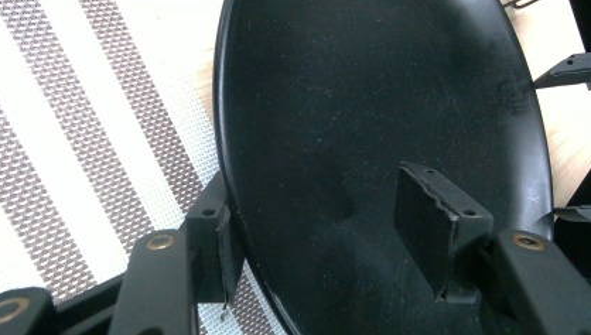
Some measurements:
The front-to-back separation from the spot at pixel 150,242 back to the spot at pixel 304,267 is 27 millimetres.
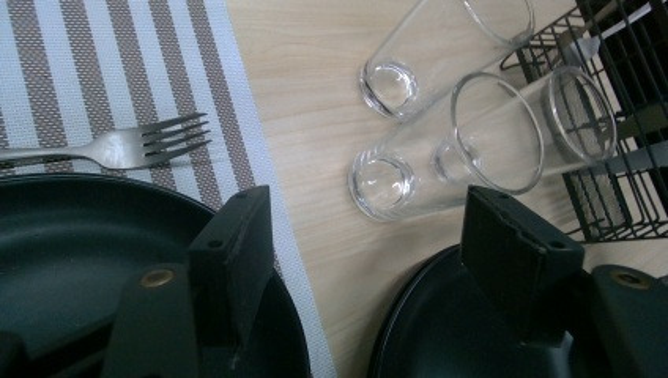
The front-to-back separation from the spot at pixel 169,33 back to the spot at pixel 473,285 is 36 millimetres.
